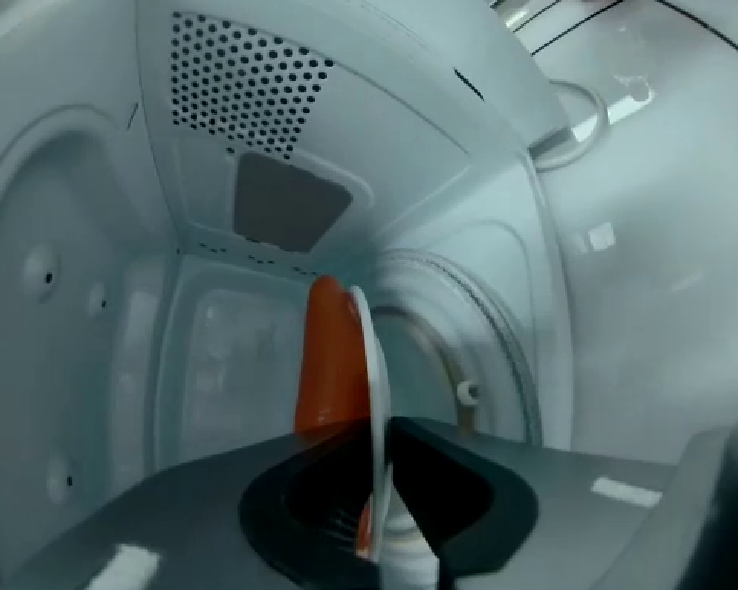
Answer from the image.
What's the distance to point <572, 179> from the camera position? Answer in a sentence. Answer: The range from the camera to point <572, 179> is 0.106 meters.
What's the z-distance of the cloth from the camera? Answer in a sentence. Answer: I can't tell, because I don't see any cloth.
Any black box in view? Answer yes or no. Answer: No
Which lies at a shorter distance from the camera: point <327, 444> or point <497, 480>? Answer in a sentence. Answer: Of point <497, 480> and point <327, 444>, the one nearer the lens is point <497, 480>.
